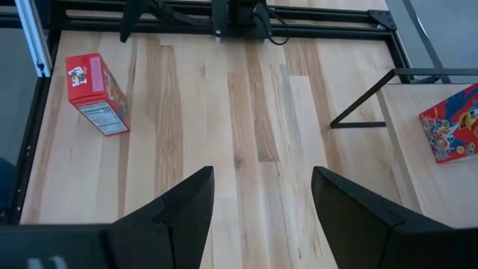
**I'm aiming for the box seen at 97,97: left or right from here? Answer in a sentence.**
The box seen at 97,97 is positioned to the gripper's left.

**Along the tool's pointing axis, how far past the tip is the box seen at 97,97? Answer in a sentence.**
The gripper's remaining advance to be level with the box seen at 97,97 is 21.3 cm.

